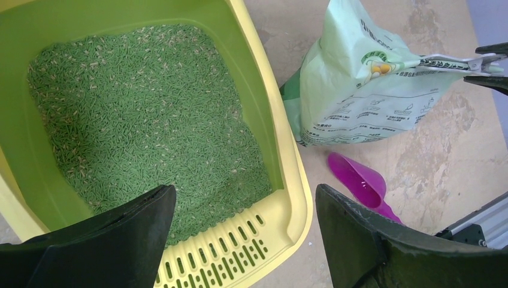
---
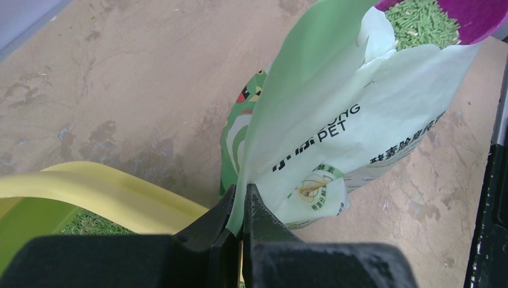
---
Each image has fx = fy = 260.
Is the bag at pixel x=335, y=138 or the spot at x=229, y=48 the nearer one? The bag at pixel x=335, y=138
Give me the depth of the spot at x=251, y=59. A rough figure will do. 41 cm
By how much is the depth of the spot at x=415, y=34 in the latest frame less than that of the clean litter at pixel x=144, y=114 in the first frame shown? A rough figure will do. 18 cm
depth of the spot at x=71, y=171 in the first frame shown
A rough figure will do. 31 cm
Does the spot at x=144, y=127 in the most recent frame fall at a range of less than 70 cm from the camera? Yes
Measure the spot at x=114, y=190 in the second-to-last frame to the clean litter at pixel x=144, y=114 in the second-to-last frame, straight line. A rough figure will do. 10 cm
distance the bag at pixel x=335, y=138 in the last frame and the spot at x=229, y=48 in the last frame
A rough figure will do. 31 cm
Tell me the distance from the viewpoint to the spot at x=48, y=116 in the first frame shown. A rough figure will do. 30 cm
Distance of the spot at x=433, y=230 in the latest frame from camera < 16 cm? No
